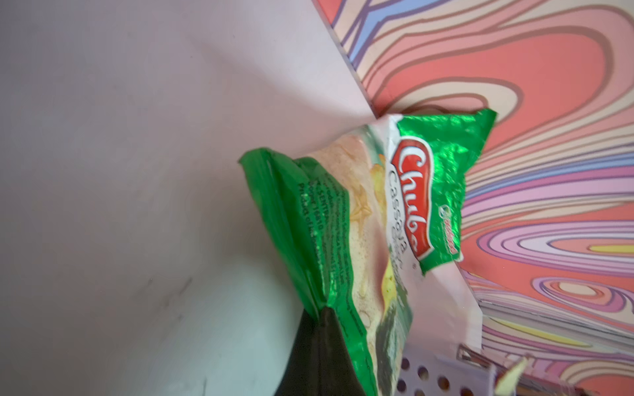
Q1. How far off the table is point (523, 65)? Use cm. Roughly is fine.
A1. It's 10 centimetres up.

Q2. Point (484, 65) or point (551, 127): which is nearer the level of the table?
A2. It's point (484, 65).

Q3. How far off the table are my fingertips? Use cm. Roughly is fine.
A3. The tips are 3 centimetres up.

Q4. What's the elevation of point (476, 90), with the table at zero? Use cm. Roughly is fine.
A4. Its height is 7 centimetres.

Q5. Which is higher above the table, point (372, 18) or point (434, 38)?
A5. Point (434, 38) is higher.

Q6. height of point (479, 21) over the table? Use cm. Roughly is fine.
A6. Its height is 8 centimetres.

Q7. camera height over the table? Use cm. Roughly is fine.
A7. The camera is at 10 centimetres.

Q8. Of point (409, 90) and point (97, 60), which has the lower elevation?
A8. Point (97, 60) is lower.

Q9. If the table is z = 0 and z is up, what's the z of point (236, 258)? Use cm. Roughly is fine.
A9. Its height is 0 centimetres.

